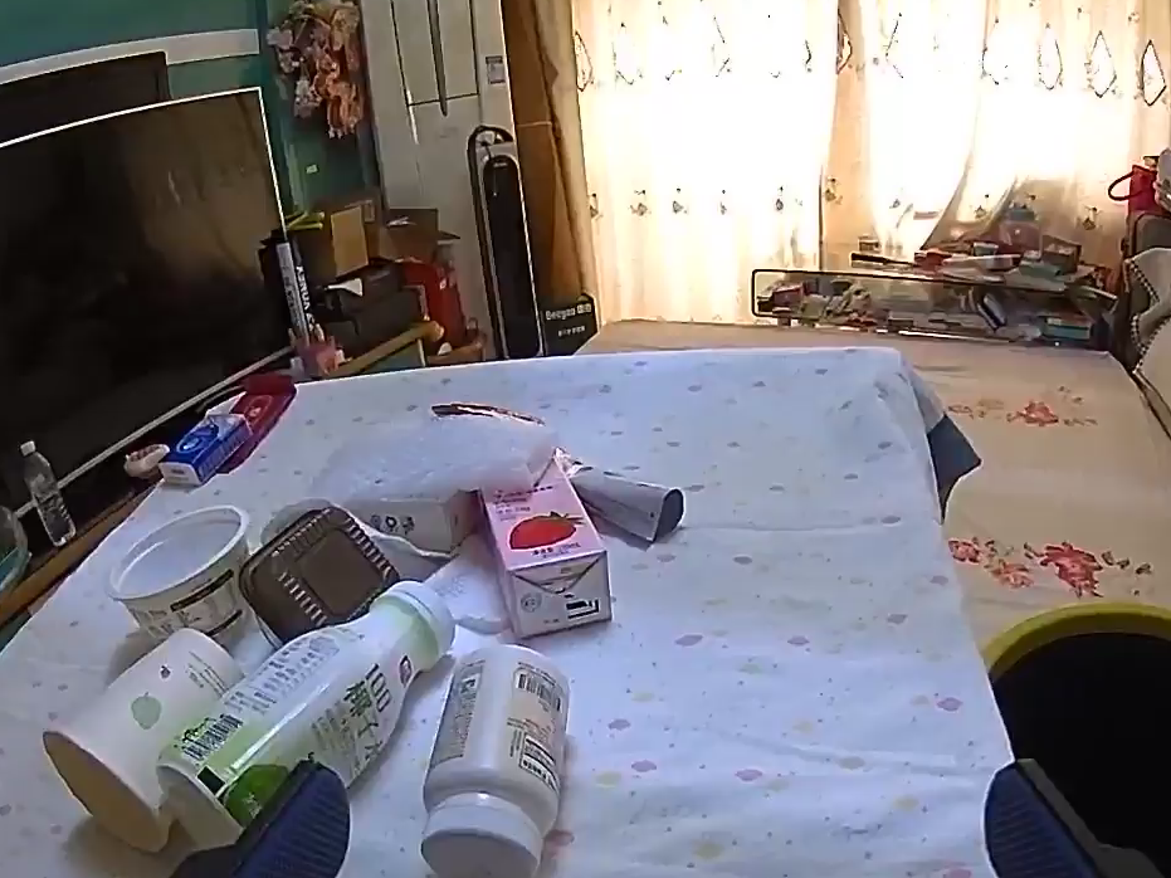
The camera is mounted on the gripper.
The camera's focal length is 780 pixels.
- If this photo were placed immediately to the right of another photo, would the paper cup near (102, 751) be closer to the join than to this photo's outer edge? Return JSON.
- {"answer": "yes"}
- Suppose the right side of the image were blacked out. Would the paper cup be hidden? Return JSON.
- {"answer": "no"}
